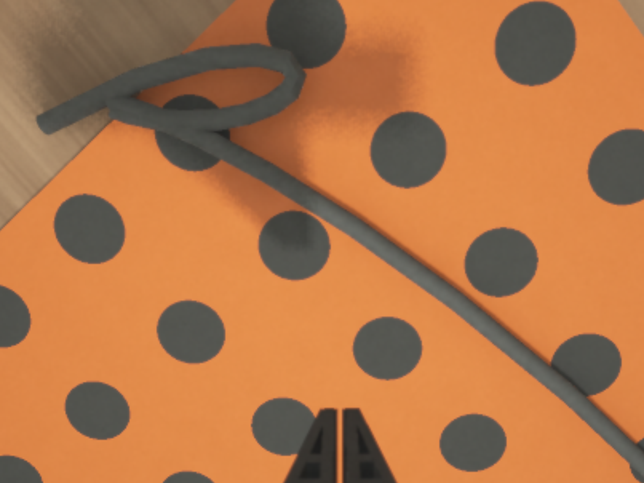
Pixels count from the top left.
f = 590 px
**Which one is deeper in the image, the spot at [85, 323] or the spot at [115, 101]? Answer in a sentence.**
Comparing the spot at [115, 101] with the spot at [85, 323], the object at greater depth is the spot at [85, 323].

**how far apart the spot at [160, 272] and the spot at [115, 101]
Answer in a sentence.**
Between the spot at [160, 272] and the spot at [115, 101], the distance is 5.7 cm.

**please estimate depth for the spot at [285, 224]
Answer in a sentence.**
In camera coordinates, the spot at [285, 224] has a depth of 19.3 cm.

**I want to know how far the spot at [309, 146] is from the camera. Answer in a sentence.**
The picture puts the spot at [309, 146] at a depth of 18.6 cm.

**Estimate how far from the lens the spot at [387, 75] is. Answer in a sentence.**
In this image, the depth of the spot at [387, 75] is roughly 17.8 cm.

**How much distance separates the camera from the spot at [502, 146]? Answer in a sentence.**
The depth of the spot at [502, 146] is 18.2 cm.

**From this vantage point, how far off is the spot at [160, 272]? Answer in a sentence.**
From the lens, the spot at [160, 272] is about 20.0 cm away.

